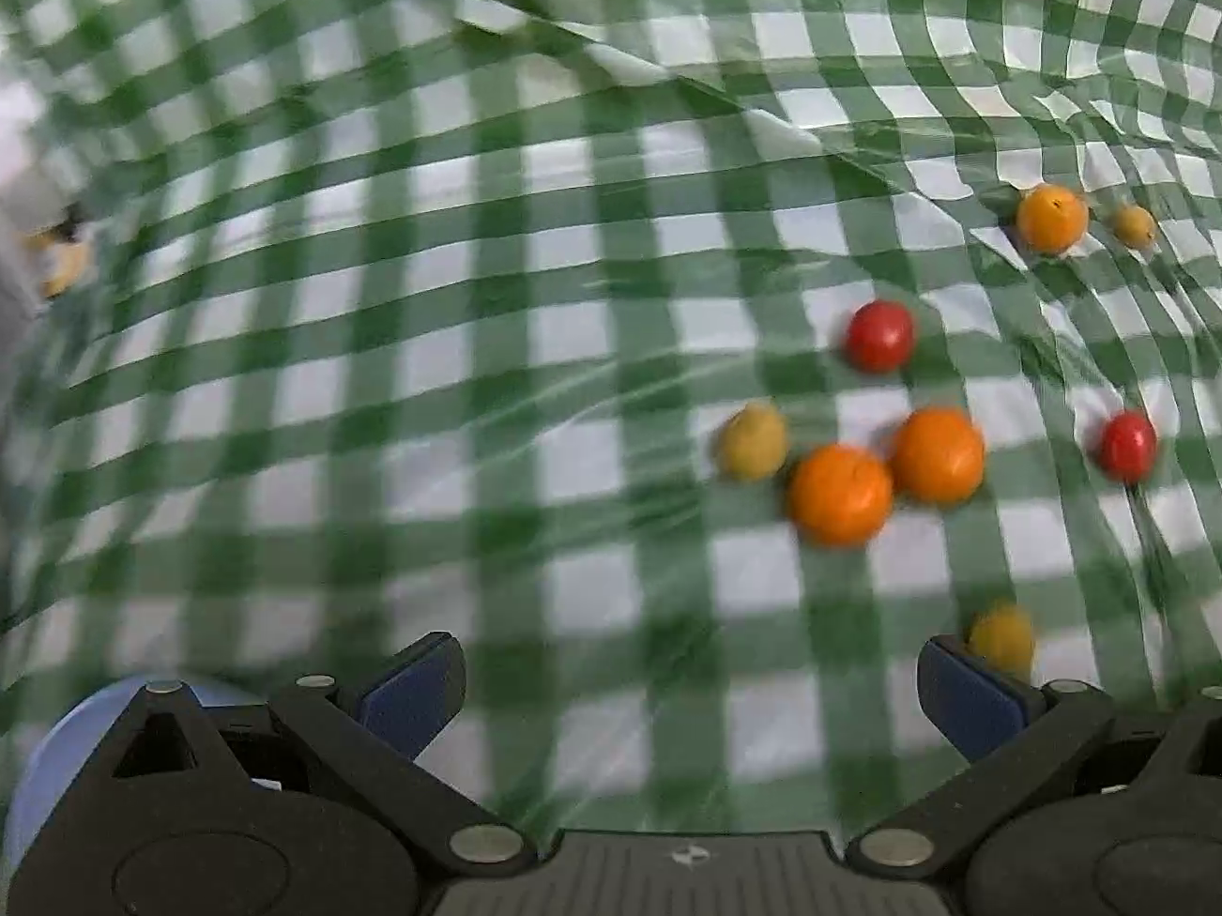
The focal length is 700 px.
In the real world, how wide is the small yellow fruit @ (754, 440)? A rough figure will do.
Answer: 1 inch
